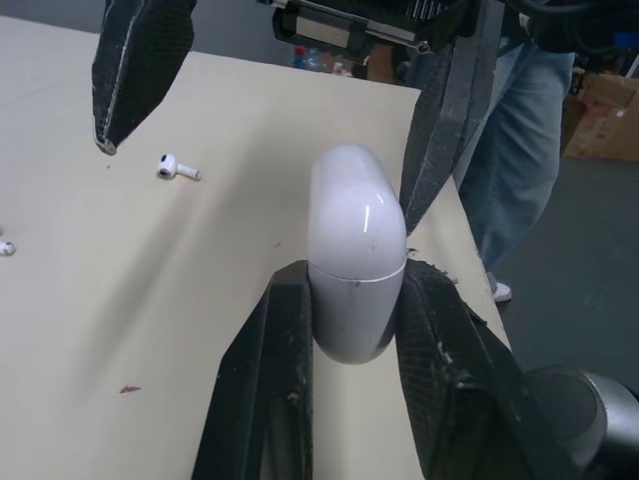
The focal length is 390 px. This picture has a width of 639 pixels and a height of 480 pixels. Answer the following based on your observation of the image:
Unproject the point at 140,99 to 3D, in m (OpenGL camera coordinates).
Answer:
(-0.046, 0.035, -0.098)

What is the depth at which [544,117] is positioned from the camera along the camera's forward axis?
32.72 inches

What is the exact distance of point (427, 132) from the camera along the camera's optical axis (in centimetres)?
10.5

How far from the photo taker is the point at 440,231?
0.957ft

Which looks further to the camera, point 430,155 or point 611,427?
point 611,427

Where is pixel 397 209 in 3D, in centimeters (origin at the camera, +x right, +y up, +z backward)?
(1.5, 0.6, -8.0)

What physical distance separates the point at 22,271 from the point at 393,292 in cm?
20.4

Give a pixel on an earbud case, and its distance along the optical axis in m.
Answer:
(354, 224), 0.075 m

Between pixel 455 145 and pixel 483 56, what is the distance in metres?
0.029

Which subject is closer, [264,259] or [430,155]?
[430,155]

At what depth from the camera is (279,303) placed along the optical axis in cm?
7.3

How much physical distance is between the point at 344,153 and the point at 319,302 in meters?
0.035

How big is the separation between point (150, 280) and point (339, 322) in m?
0.158

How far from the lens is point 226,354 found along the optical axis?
0.067 meters

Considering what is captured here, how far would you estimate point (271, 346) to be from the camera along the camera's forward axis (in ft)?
0.217

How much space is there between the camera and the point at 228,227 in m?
0.251

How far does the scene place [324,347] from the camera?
87mm

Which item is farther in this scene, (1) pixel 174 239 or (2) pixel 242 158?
(2) pixel 242 158
